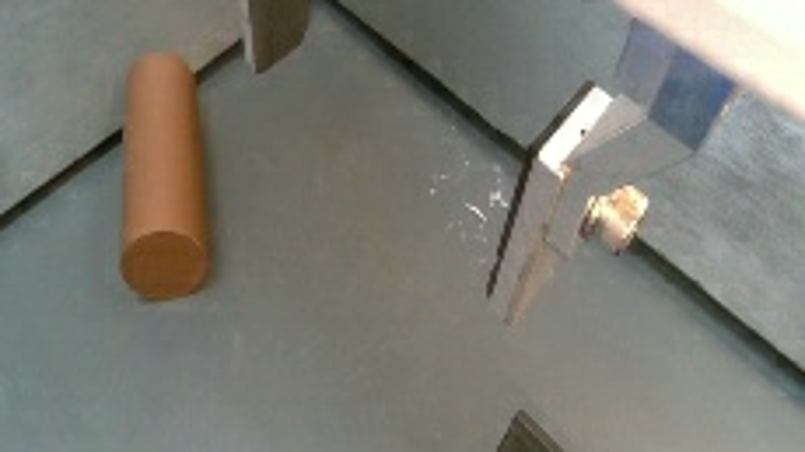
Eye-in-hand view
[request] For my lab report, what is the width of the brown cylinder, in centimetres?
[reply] I'd put it at 3.7 centimetres.
